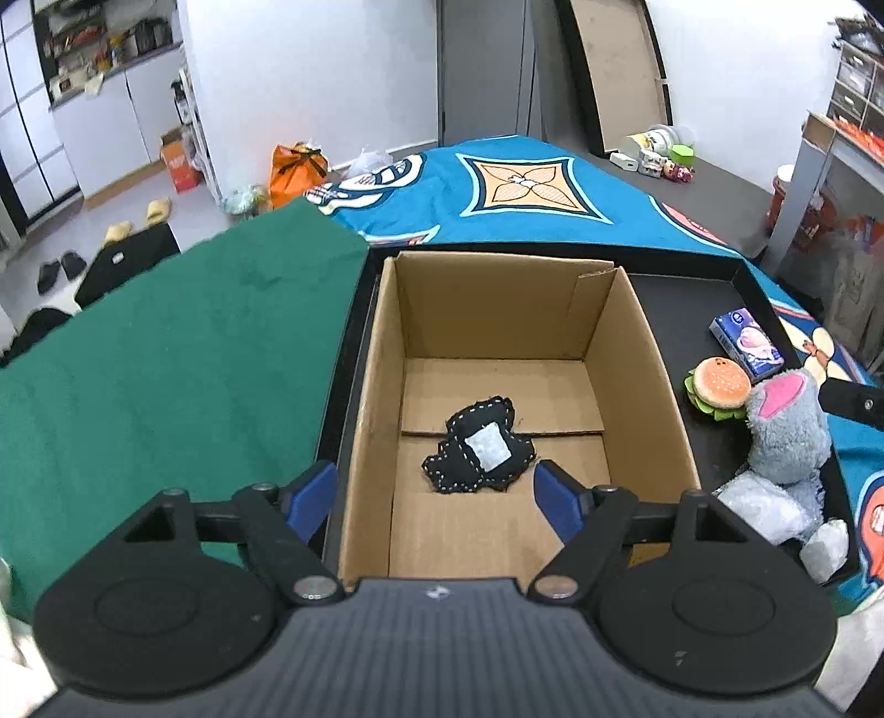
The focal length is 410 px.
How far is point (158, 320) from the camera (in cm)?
36.8
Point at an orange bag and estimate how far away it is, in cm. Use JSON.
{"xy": [295, 170], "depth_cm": 113.0}
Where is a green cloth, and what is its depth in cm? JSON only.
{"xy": [165, 358], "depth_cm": 33.5}
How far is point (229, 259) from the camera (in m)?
0.428
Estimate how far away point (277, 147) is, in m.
1.098
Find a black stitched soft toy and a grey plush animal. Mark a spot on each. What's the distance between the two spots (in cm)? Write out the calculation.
Black stitched soft toy: pixel (478, 453), depth ≈ 24.0 cm
Grey plush animal: pixel (784, 436), depth ≈ 19.8 cm
Difference across the image ≈ 20.8 cm
Depth difference = 24.0 − 19.8 = 4.2 cm
Total distance = √(difference across the image² + depth difference²) = √(20.8² + 4.2²) = 21.2 cm
